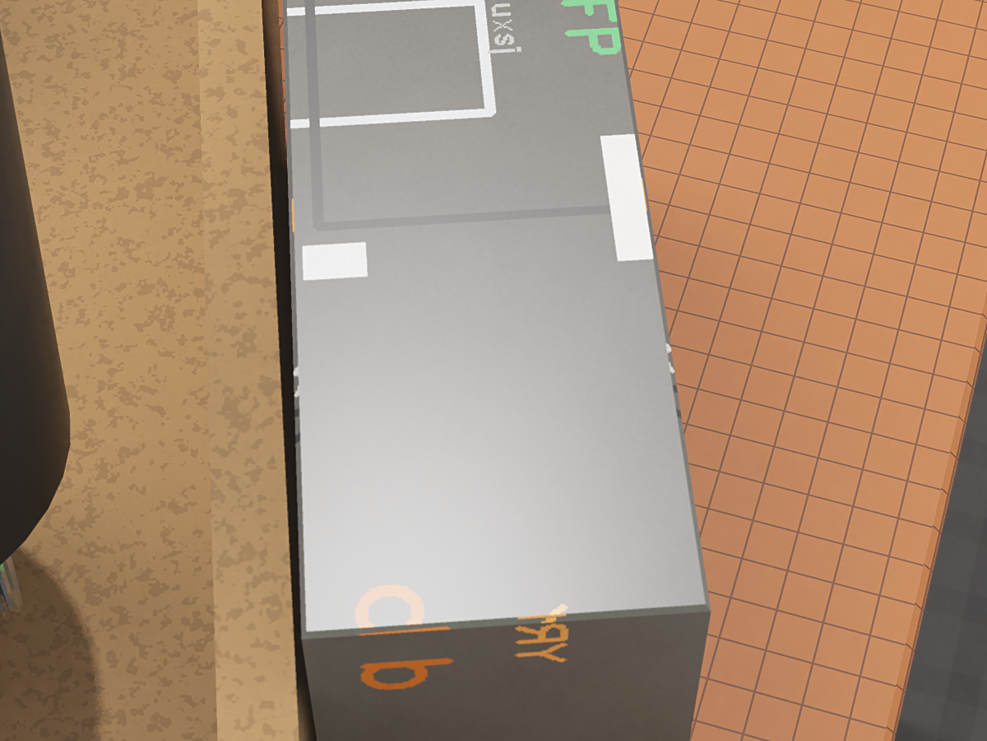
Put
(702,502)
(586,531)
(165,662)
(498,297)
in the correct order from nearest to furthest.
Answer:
1. (586,531)
2. (498,297)
3. (165,662)
4. (702,502)

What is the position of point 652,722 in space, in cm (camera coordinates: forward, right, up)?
(34.2, 2.5, -5.5)

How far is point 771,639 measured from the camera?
0.41 metres

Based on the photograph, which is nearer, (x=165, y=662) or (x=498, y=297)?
(x=498, y=297)

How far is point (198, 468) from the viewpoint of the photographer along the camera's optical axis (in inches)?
16.96

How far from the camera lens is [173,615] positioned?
412mm

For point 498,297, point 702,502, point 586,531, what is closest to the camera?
point 586,531

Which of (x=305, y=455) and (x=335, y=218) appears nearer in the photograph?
(x=305, y=455)

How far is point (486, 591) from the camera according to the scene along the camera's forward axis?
31.4 cm

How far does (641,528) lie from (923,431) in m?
0.14

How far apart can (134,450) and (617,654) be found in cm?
14.6

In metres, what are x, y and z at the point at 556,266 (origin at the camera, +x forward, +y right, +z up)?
(0.348, 0.010, 0.017)

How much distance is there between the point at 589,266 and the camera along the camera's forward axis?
34.8 centimetres

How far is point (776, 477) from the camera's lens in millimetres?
436

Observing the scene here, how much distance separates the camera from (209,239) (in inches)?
14.66

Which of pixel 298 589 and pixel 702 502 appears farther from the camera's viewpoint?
pixel 702 502

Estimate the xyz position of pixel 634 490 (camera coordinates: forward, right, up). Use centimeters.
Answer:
(32.4, 2.1, -1.8)

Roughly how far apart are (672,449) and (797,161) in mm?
171

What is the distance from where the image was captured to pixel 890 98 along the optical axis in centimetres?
49.4

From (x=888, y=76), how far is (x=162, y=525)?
0.650 feet

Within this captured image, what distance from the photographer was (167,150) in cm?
47.9

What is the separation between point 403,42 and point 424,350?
66mm

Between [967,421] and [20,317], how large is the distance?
118.5 cm
